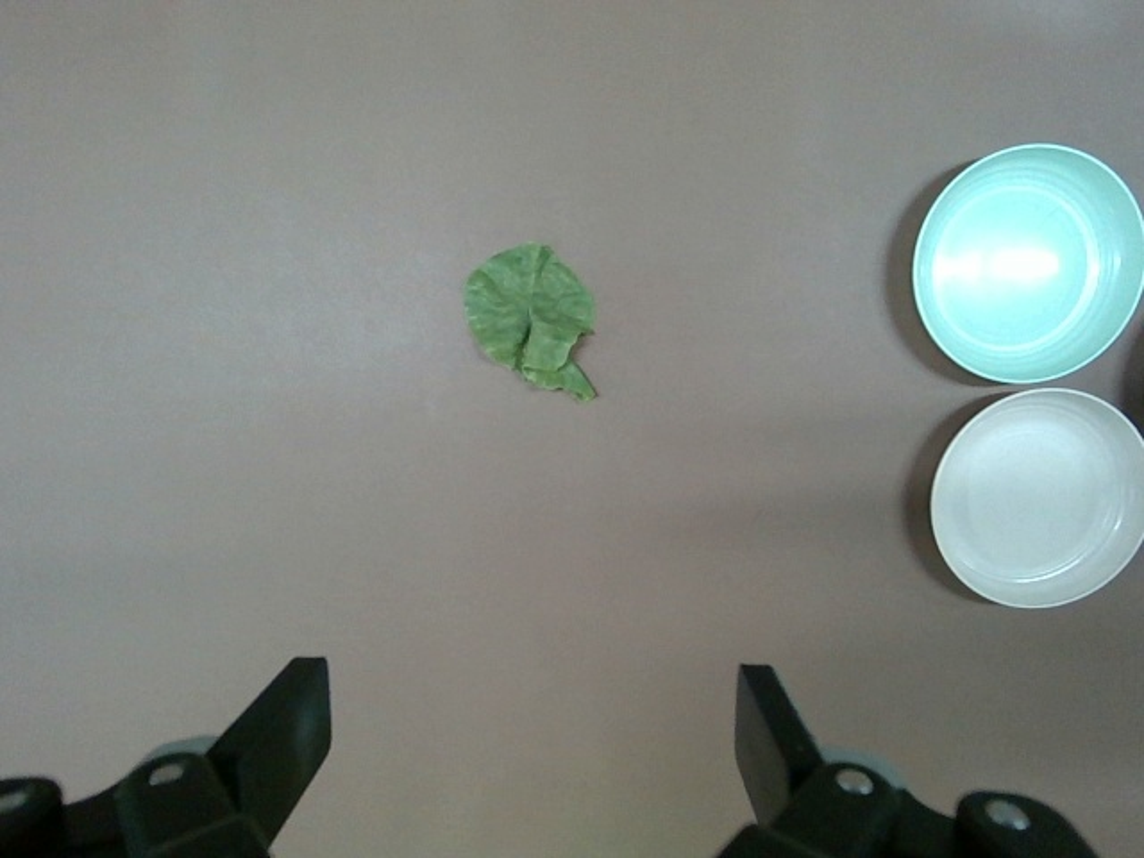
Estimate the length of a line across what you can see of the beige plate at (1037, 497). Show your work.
True size ≈ 19.9 cm
Opposite edges: (1036, 390), (1036, 608)
Size in pixels = 608 - 390 = 218 px
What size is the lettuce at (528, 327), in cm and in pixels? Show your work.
True size ≈ 12.0 cm
Opposite edges: (527, 243), (530, 381)
Size in pixels = sqrt((530 - 527)^2 + (381 - 243)^2) = 138 px
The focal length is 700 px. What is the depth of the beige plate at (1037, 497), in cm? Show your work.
Depth = focal length * true size / size in pixels = 700 * 19.9 / 218 = 63.9 cm
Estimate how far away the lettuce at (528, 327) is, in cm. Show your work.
Depth = focal length * true size / size in pixels = 700 * 12.0 / 138 = 60.9 cm
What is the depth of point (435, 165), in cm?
59.7
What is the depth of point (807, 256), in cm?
60.8
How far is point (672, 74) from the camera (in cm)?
58.8
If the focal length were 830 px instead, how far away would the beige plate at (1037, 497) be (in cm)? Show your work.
Depth = focal length * true size / size in pixels = 830 * 19.9 / 218 = 75.8 cm
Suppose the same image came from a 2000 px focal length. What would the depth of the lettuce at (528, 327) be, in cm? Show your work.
Depth = focal length * true size / size in pixels = 2000 * 12.0 / 138 = 173.9 cm
